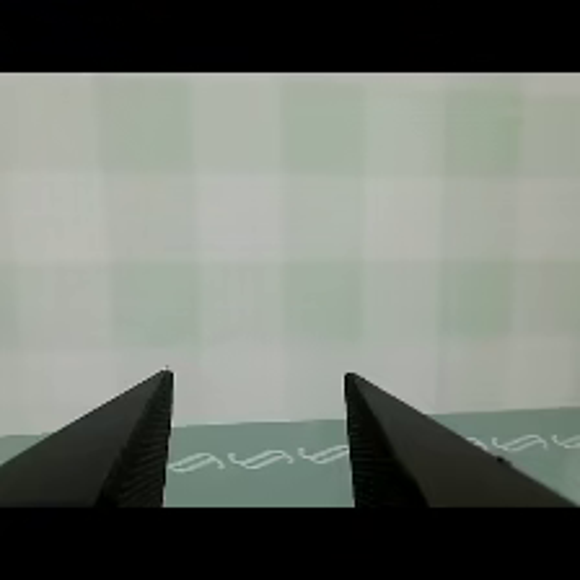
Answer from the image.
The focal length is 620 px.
Could you estimate how far the surface at (211, 327) is from the camera, in m? Number only. -> 0.288
Give me the difference in range between the surface at (534, 275) and the surface at (200, 110), the first being farther. (in m) Number only. -> 0.042
Given 0.6 m, is the surface at (441, 291) nearer the camera than that? -> Yes.
I'd like the distance from the camera to the surface at (291, 223). (in m) Number only. -> 0.286
Find the distance between the surface at (291, 223) and the surface at (534, 275). (in m) Number only. -> 0.127
For this image, determine the depth of the surface at (110, 379). (in m) Number only. -> 0.285
Looking at this photo, what's the depth of the surface at (475, 205), in m? Number only. -> 0.299
Using depth, how far is the surface at (110, 379) from the surface at (475, 205), in m? Number only. -> 0.191
